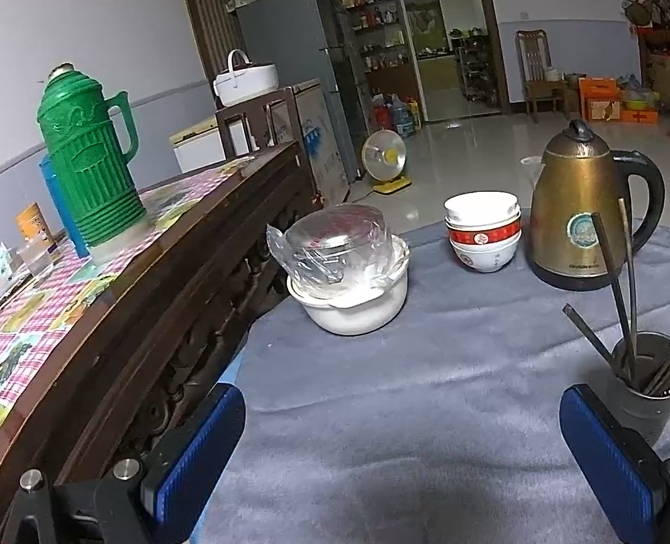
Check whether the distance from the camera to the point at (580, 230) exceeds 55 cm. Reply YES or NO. NO
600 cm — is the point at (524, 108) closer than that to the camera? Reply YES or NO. YES
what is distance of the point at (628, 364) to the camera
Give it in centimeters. 26.8 cm
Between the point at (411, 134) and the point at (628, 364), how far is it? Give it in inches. 162.1 in
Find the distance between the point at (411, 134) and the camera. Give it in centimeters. 402.0 cm
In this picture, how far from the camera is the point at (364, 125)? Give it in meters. 3.367 m
